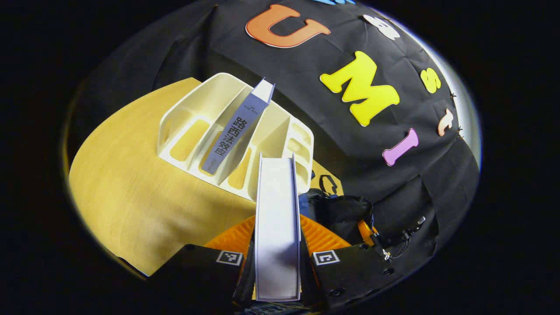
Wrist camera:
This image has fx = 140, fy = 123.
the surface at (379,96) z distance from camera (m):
0.452
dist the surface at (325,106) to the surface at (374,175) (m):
0.616
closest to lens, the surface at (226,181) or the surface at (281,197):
surface at (281,197)
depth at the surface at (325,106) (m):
0.547
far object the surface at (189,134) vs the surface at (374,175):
surface at (374,175)
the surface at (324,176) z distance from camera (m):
0.744
